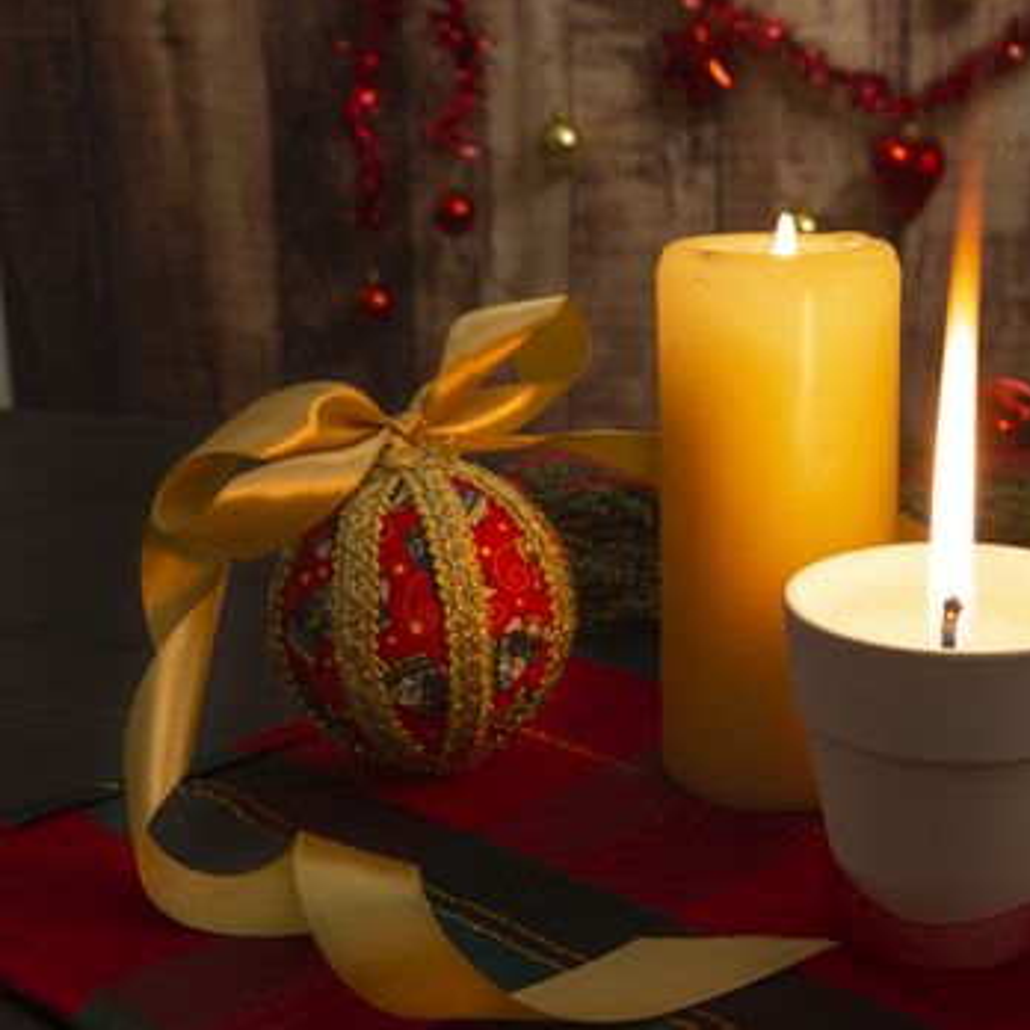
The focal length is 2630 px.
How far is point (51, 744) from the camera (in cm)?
70.2
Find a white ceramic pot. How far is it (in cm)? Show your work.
Position in the image: (960, 729)
Edge pixels: (963, 963), (978, 546)
Apparent size = √((978 − 963)² + (963 − 546)²) = 417 px
Real size ≈ 9.1 cm
Depth = focal length × real size ÷ apparent size = 2630 × 9.1 ÷ 417 = 57.4 cm
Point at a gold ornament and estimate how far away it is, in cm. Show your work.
Position in the image: (424, 611)
Edge pixels: (389, 765), (460, 460)
Apparent size = √((460 − 389)² + (765 − 460)²) = 313 px
Real size ≈ 8.0 cm
Depth = focal length × real size ÷ apparent size = 2630 × 8.0 ÷ 313 = 67.2 cm
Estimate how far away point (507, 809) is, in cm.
67.4
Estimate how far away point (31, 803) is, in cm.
66.5
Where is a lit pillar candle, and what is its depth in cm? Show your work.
Position in the image: (765, 478)
Edge pixels: (723, 797), (788, 223)
Apparent size = √((788 − 723)² + (797 − 223)²) = 578 px
Real size ≈ 14.7 cm
Depth = focal length × real size ÷ apparent size = 2630 × 14.7 ÷ 578 = 66.9 cm
